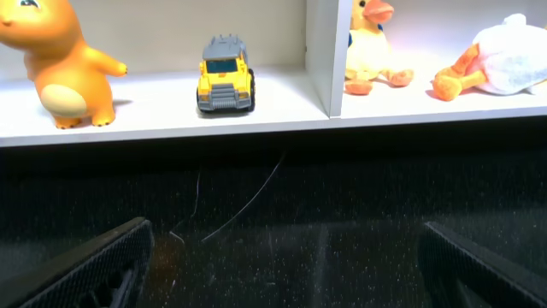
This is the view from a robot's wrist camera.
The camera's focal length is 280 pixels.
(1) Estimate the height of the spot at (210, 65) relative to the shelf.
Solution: Approx. 55 millimeters
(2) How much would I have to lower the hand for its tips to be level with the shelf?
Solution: Approx. 60 millimeters
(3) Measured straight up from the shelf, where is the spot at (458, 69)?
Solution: Approx. 27 millimeters
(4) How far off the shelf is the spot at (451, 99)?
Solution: Approx. 0 millimeters
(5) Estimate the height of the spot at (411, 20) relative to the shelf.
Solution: Approx. 62 millimeters
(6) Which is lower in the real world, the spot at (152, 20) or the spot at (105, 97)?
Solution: The spot at (105, 97)
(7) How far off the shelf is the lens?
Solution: Approx. 145 millimeters
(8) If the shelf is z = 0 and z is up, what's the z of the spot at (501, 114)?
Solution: Approx. 0 millimeters
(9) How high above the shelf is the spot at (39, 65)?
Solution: Approx. 70 millimeters
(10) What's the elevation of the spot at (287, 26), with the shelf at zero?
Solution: Approx. 56 millimeters
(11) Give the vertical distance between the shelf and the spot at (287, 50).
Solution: Approx. 21 millimeters
